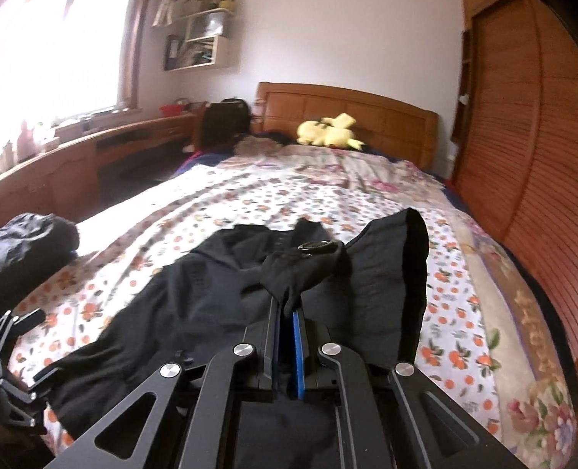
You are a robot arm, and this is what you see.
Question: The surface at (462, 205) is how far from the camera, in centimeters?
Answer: Around 107.6 cm.

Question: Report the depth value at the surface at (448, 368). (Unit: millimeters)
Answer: Close to 293 mm.

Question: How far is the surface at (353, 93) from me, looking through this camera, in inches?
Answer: Estimated at 61.8 in.

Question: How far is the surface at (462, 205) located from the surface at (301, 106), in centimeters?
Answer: They're about 136.7 cm apart.

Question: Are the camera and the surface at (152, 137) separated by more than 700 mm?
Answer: Yes

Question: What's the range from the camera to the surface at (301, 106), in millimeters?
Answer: I'd estimate 1684 mm.

